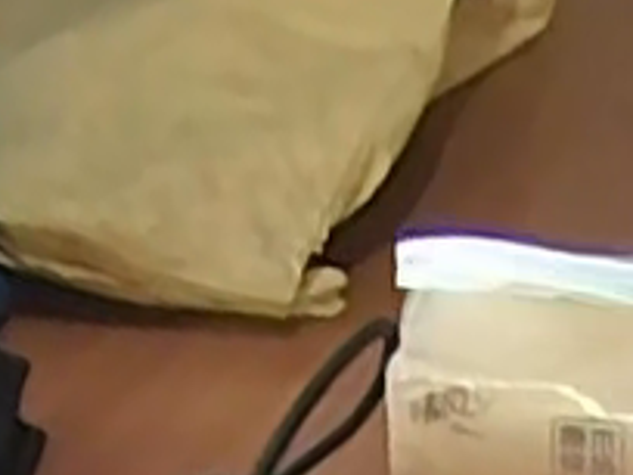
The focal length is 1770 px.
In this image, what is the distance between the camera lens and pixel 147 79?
77.2cm

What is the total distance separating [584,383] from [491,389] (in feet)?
0.097

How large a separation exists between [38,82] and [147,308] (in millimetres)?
124

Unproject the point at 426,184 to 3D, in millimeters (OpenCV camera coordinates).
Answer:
(55, -27, 893)

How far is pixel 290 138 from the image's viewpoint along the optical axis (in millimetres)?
742

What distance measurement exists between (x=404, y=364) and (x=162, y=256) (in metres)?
0.177

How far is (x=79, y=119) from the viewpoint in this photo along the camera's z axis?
0.763m

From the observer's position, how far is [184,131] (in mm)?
745

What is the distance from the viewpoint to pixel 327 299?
725 millimetres

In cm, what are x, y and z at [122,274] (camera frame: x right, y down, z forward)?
(-8.0, 1.5, 72.8)

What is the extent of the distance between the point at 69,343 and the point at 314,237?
0.114 m

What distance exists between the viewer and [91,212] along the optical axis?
72.0 cm

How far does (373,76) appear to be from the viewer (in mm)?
785

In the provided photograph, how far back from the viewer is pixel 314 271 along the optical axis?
717mm

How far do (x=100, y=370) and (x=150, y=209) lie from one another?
0.075 m

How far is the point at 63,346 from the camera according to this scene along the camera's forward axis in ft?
2.429

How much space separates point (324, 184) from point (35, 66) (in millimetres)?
153

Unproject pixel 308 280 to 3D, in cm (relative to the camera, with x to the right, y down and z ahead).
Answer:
(-0.3, 1.8, 71.8)
